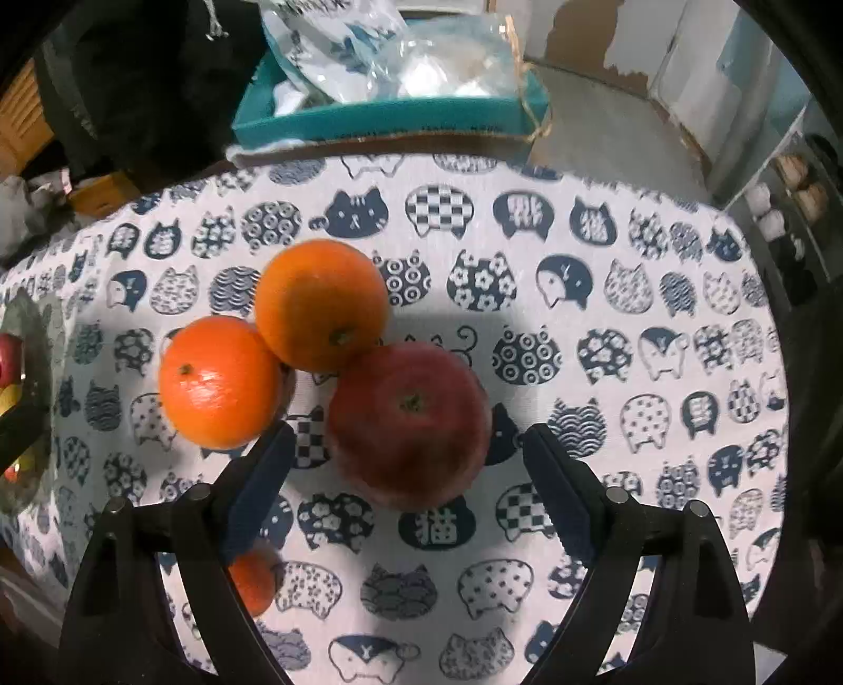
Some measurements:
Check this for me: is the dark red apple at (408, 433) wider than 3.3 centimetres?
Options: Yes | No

Yes

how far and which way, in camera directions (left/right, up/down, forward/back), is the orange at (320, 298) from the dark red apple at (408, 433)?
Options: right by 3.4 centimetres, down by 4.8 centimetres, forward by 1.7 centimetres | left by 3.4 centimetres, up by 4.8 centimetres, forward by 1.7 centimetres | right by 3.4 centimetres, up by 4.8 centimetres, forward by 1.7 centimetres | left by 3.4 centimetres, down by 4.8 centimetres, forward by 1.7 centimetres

left by 3.4 centimetres, up by 4.8 centimetres, forward by 1.7 centimetres

